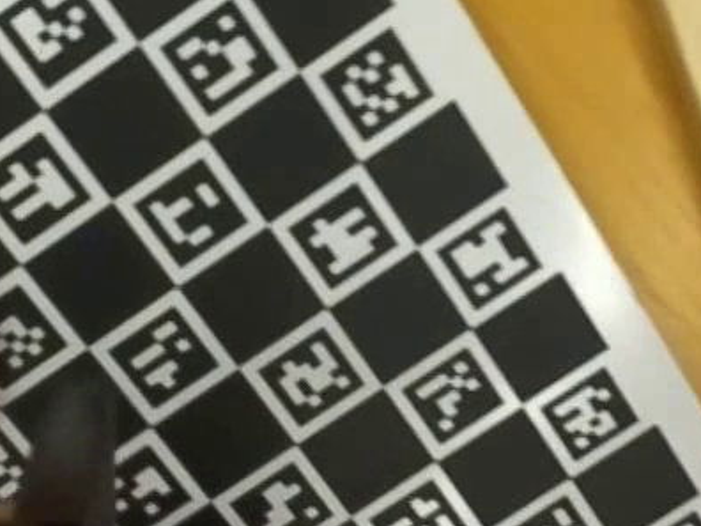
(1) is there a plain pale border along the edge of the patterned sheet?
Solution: yes, there is
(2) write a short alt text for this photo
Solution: a tilted close-up of a black and white calibration board on a yellowish-brown surface.
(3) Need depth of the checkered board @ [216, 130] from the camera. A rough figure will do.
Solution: ~22cm.
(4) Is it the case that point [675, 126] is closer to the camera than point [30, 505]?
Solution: No.
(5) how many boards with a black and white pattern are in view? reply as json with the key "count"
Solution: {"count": 1}
